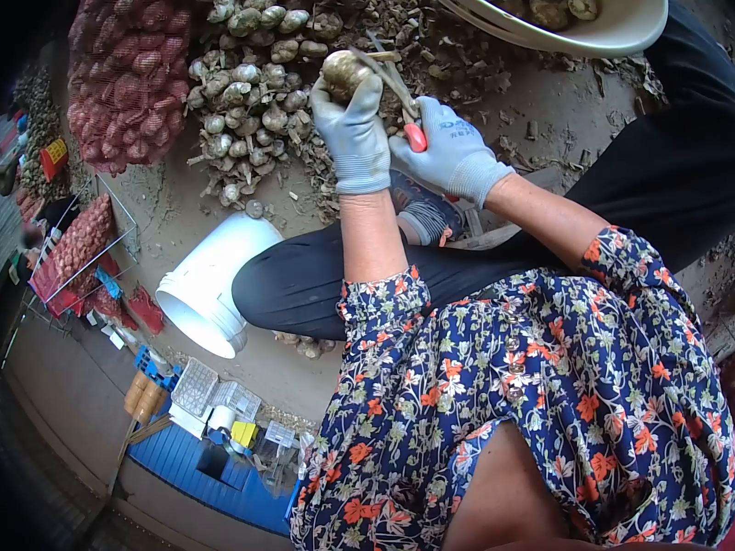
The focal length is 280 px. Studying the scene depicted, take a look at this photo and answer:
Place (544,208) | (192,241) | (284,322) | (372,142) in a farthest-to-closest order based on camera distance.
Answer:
(192,241)
(284,322)
(372,142)
(544,208)

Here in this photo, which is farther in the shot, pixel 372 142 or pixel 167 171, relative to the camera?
pixel 167 171

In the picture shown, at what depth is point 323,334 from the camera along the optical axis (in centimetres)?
42.0

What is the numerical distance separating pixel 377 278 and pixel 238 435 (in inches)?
243.17

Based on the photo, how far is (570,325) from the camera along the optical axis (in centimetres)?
17.7

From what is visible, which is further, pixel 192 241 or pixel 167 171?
pixel 192 241

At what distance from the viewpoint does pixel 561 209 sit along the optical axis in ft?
0.727

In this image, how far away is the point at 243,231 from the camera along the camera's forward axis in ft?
2.498

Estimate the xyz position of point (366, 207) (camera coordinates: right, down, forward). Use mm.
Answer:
(-2, -73, 299)

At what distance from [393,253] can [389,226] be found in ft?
0.105

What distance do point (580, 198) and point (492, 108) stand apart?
29.3 cm

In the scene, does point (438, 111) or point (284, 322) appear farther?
point (284, 322)

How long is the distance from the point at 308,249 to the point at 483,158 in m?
0.276

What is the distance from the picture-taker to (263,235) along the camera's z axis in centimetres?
76.4

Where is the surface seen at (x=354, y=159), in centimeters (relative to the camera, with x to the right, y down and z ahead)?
(-1.5, -11.5, 26.7)

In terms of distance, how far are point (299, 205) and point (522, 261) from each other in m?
0.614

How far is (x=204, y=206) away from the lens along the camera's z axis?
2.890 ft

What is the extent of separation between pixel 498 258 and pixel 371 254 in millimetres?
173

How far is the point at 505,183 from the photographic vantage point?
0.803ft

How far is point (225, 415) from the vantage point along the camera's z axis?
100.58 inches

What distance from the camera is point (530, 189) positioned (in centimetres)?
23.5

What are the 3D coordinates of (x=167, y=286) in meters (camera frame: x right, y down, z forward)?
(-0.536, 0.022, 0.616)

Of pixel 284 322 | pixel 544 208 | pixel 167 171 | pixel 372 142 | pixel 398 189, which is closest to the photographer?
pixel 544 208
